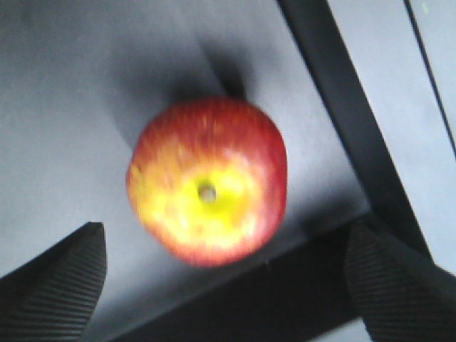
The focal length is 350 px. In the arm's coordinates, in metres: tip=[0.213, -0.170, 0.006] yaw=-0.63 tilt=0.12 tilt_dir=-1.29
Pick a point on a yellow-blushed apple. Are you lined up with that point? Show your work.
Yellow-blushed apple: pixel (206, 174)
Going straight down, the gripper lands at: (222, 220)
Error right in the image ~ -0.006 m
Error up in the image ~ 0.018 m
Image right, in the arm's axes = (cos(yaw), sin(yaw)) = (cos(-0.63), sin(-0.63)) = (0.808, -0.589)
Image up, in the arm's axes = (-sin(yaw), cos(yaw)) = (0.589, 0.808)
Move = error right * image right + error up * image up = -0.006 * (0.808, -0.589) + 0.018 * (0.589, 0.808) = (0.006, 0.018) m
Target = tip + move = (0.213, -0.170) + (0.006, 0.018) = (0.219, -0.152) m
Length of the move = sqrt(0.006**2 + 0.018**2) = 0.019 m
Lined up (within 0.02 m)? 0.019 < 0.02, so yes
